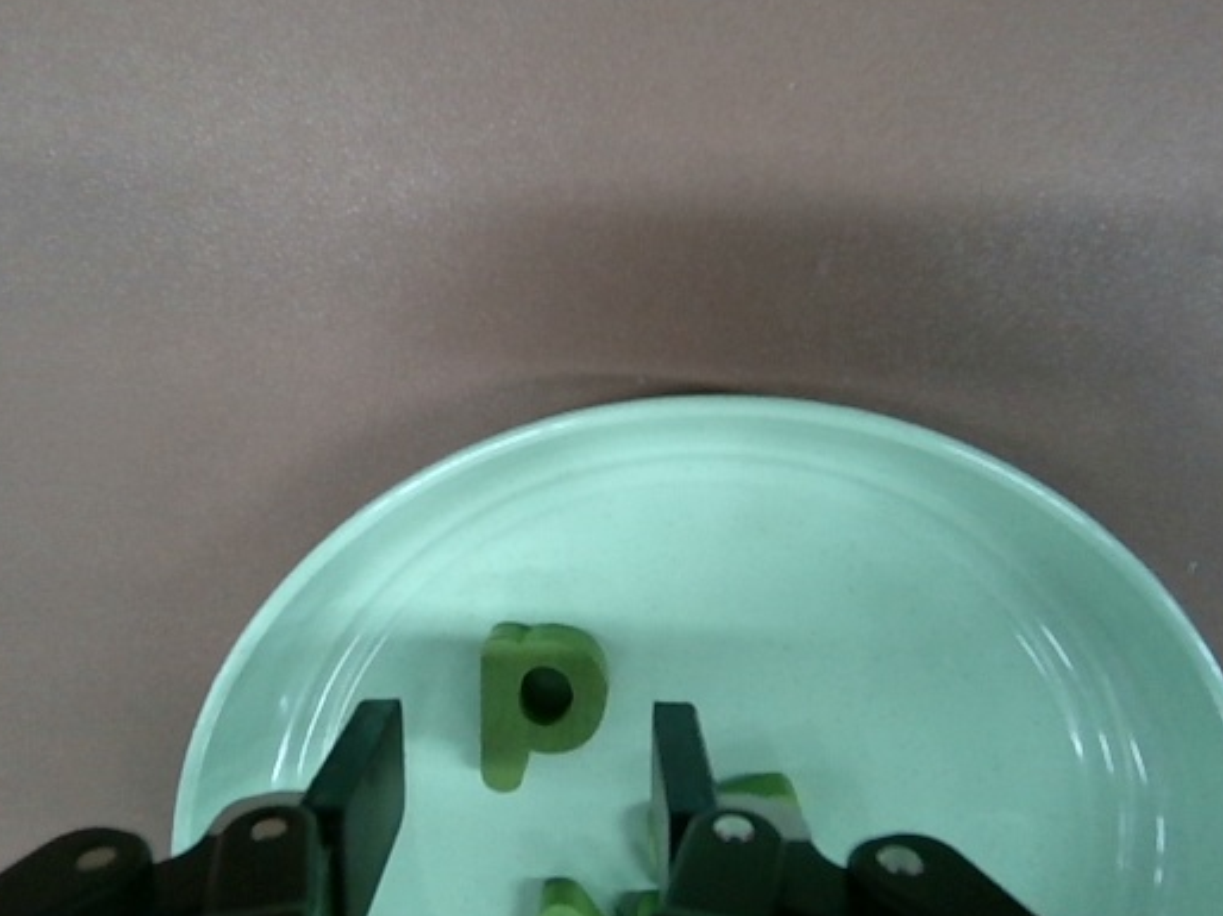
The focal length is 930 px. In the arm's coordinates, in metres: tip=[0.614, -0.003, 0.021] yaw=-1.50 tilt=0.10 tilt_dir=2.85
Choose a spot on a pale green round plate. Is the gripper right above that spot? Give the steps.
Pale green round plate: at (893, 626)
Spot straight below the gripper: (530, 746)
Error right in the image ~ 0.072 m
Error up in the image ~ 0.020 m
Image right, in the arm's axes = (cos(yaw), sin(yaw)) = (cos(-1.50), sin(-1.50)) = (0.071, -0.997)
Image up, in the arm's axes = (-sin(yaw), cos(yaw)) = (0.997, 0.071)
Move = error right * image right + error up * image up = 0.072 * (0.071, -0.997) + 0.020 * (0.997, 0.071) = (0.025, -0.070) m
Goal = tip + move = (0.614, -0.003) + (0.025, -0.070) = (0.639, -0.073) m
Length of the move = sqrt(0.025**2 + (-0.070)**2) = 0.074 m
Lined up (within 0.02 m)? 0.074 >= 0.02, so no
